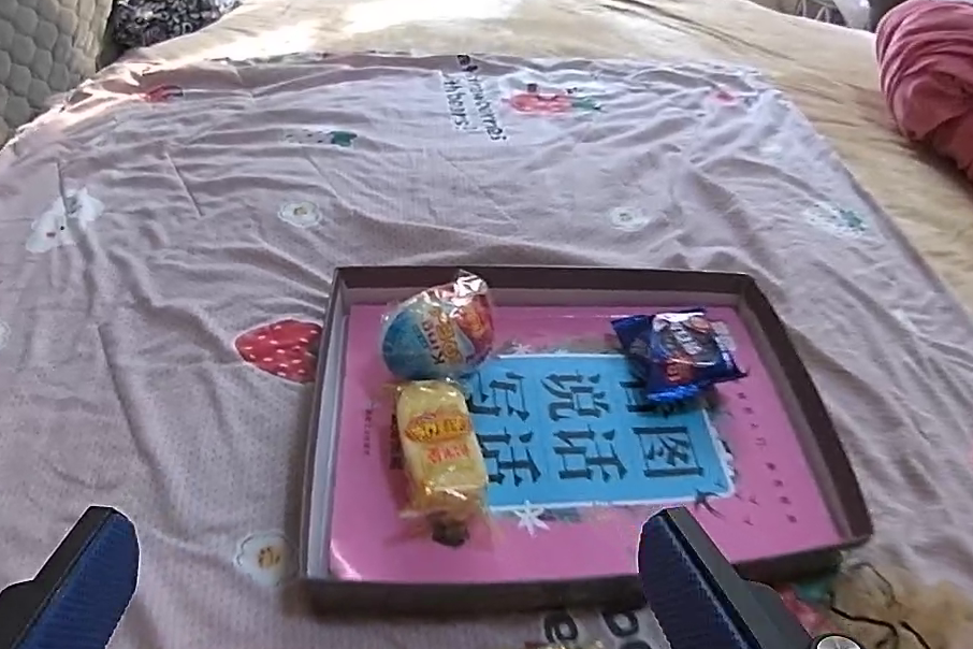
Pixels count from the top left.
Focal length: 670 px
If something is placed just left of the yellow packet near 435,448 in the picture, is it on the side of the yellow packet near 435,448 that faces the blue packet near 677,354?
no
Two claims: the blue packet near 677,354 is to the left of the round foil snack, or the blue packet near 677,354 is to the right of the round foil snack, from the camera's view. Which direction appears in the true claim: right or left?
right
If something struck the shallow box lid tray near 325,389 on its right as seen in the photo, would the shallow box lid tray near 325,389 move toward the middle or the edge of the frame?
the edge
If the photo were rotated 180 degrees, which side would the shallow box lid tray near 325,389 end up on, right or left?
right
